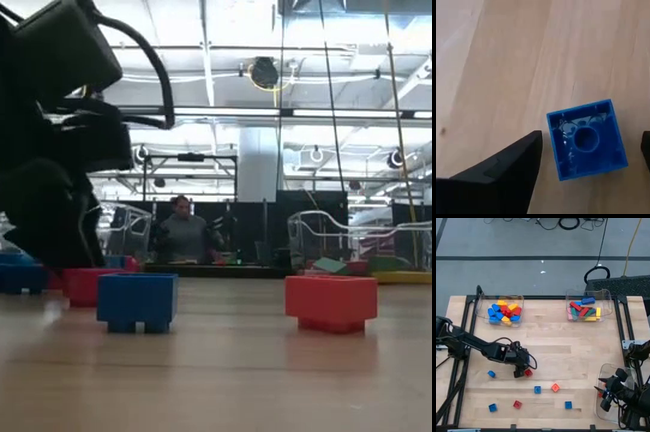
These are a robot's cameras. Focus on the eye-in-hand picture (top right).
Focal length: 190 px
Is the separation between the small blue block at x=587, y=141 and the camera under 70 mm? No.
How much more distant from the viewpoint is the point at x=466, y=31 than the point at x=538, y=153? 37 mm.
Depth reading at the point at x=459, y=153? 123 mm.
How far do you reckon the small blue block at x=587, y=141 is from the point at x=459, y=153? 77 mm.
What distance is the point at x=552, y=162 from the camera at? 109 mm.
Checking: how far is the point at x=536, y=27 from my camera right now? 127 mm.
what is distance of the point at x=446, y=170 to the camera 122 mm.
